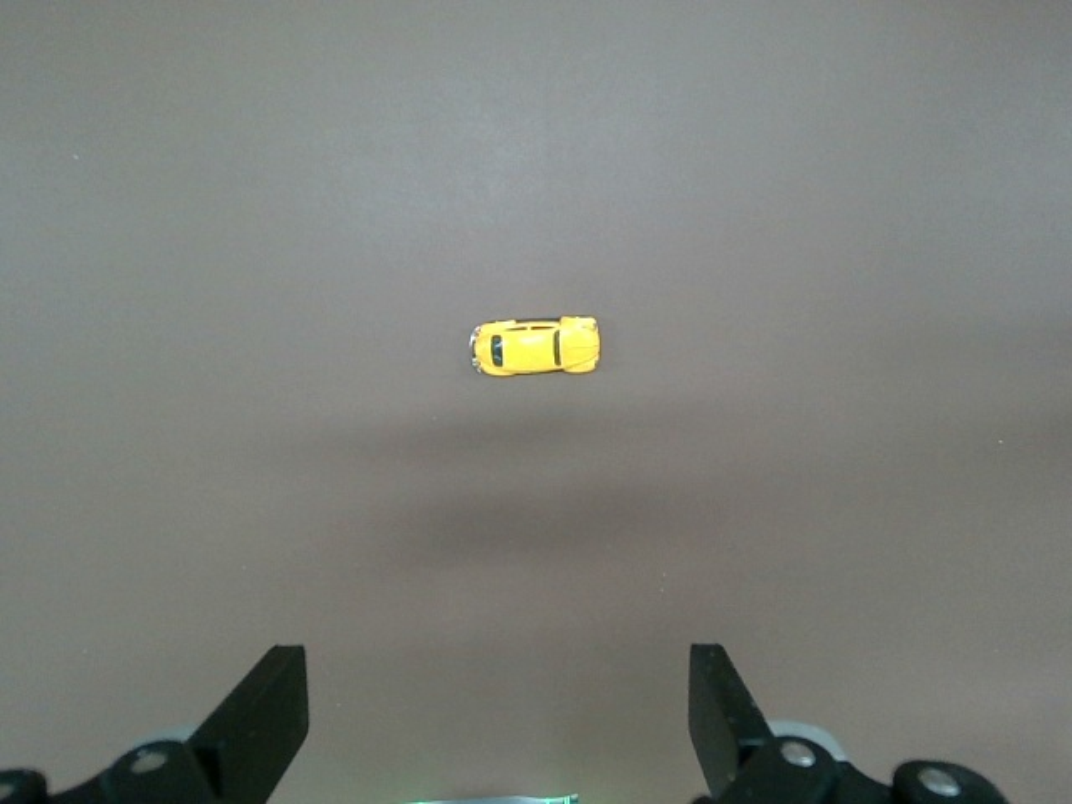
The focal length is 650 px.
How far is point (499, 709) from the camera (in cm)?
63.9
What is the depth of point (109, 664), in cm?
61.0
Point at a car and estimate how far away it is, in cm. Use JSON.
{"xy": [511, 347], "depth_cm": 53.0}
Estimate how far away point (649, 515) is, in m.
0.599
